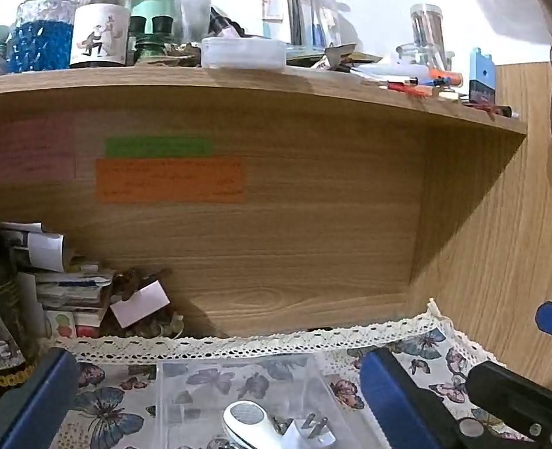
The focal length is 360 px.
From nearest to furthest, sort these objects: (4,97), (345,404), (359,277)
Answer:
1. (4,97)
2. (345,404)
3. (359,277)

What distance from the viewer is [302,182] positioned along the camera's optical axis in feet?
1.732

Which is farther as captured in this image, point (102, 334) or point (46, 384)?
point (102, 334)

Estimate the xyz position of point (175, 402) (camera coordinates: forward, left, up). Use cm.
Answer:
(35.1, 10.6, -19.6)

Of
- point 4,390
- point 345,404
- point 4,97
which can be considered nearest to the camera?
point 4,97

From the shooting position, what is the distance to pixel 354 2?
505mm

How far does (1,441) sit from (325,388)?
1.348 feet

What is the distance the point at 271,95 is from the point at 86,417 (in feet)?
1.201

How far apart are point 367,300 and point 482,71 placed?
416 mm

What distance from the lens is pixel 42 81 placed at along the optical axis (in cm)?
21.2

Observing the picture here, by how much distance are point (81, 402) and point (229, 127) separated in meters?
0.391

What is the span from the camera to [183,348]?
417 mm

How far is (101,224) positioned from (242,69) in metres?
0.311

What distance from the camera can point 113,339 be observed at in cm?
38.0

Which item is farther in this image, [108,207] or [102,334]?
[108,207]

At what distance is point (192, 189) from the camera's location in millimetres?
480

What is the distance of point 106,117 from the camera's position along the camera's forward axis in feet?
1.384

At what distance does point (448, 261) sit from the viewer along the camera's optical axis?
1.743 ft

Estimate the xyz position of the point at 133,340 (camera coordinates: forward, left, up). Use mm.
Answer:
(390, 168, -138)

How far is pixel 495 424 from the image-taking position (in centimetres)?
34.0

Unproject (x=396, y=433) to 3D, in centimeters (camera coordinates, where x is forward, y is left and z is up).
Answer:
(8.4, -3.6, -5.6)

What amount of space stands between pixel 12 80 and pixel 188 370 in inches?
14.40
